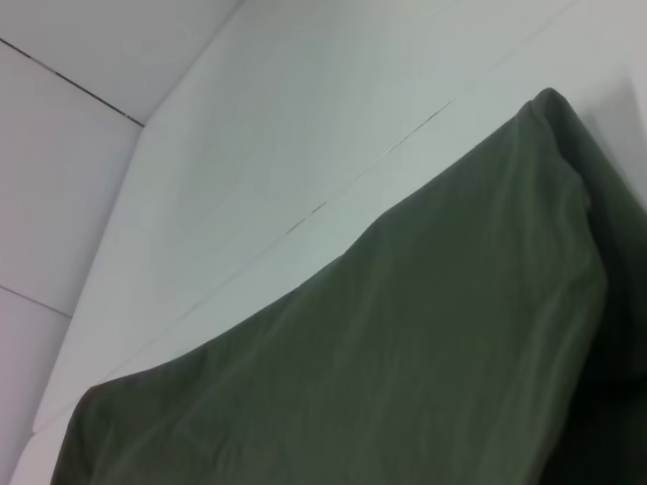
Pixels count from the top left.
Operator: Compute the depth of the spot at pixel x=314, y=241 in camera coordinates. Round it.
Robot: approx. 0.48 metres
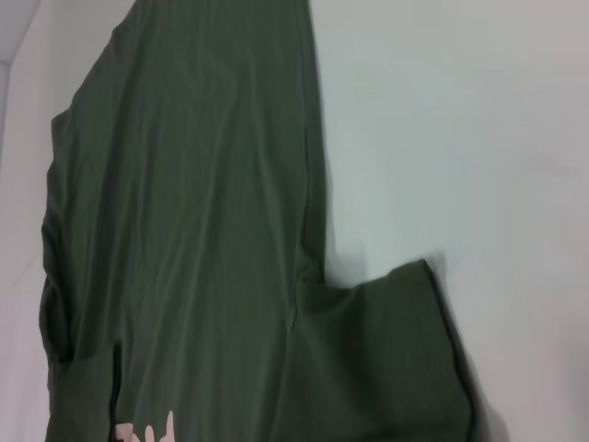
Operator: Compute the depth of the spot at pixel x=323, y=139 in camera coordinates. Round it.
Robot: approx. 0.34 metres
